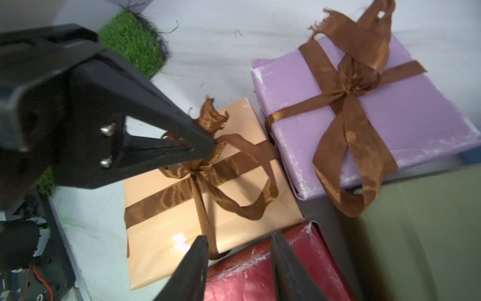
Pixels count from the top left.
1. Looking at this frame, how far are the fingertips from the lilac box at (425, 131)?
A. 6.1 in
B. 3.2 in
A. 6.1 in
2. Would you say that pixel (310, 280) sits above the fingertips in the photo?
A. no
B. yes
A. no
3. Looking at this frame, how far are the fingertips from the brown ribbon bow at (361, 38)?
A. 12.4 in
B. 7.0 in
B. 7.0 in
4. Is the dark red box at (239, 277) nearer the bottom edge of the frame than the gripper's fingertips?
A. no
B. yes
B. yes
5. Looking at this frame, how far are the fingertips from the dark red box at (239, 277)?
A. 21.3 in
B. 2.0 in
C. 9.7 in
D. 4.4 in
B. 2.0 in
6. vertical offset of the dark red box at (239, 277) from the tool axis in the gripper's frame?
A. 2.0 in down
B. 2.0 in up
A. 2.0 in down
